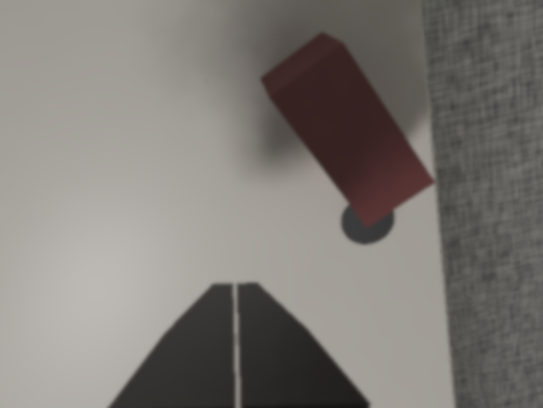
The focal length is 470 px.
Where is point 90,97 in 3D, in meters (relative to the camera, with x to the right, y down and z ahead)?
(-0.070, -0.041, 0.174)

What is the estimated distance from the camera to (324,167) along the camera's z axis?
0.164 metres

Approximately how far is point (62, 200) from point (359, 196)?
120 mm

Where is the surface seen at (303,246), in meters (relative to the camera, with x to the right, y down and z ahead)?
(0.014, 0.018, 0.215)

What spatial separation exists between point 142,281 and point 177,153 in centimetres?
6.4

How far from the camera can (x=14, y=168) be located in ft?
0.601

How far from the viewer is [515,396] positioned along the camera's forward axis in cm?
136.8

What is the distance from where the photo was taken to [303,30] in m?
0.173

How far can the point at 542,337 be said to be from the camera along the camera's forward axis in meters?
1.283

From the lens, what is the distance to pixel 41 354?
0.740 feet

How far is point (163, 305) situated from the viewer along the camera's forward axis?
221mm

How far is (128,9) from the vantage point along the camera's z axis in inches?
6.36
